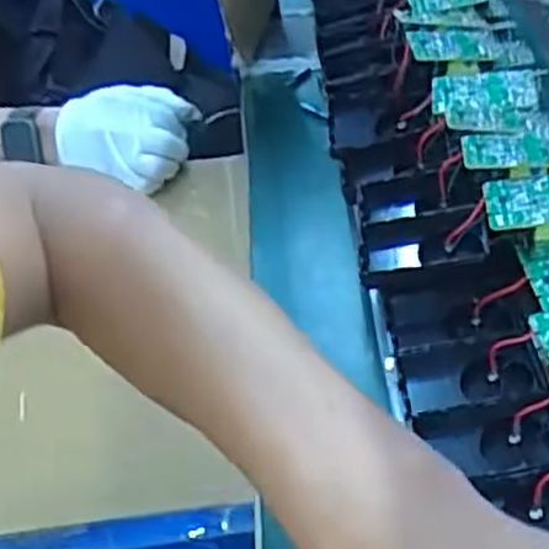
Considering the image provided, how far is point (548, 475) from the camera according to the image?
339 millimetres

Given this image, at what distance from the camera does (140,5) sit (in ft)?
4.148

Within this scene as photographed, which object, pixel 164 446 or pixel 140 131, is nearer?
pixel 164 446

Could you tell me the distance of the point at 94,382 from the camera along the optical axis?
0.582 metres

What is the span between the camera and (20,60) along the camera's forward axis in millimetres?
945

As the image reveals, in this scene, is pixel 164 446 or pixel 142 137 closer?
pixel 164 446

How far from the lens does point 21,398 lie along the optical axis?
22.93 inches

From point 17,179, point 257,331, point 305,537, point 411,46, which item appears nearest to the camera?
point 305,537

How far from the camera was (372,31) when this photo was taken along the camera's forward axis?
0.634 meters

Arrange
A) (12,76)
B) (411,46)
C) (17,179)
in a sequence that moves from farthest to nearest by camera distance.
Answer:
(12,76), (411,46), (17,179)

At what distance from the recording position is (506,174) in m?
0.444

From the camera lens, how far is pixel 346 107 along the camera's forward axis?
58.0cm

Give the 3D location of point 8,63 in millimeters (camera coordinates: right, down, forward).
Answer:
(-276, -218, 939)

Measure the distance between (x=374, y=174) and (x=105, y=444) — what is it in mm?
276

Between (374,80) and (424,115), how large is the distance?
81 mm

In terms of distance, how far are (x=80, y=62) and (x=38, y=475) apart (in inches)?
20.85

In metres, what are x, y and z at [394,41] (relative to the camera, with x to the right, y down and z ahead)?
(0.090, -0.169, 0.613)

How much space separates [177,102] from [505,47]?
0.914ft

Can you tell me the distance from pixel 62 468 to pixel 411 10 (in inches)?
16.46

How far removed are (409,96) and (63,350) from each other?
0.936 ft

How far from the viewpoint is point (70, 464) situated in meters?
0.597

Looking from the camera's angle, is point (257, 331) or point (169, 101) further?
point (169, 101)

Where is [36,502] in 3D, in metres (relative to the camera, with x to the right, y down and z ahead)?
(-0.171, 0.167, 0.603)
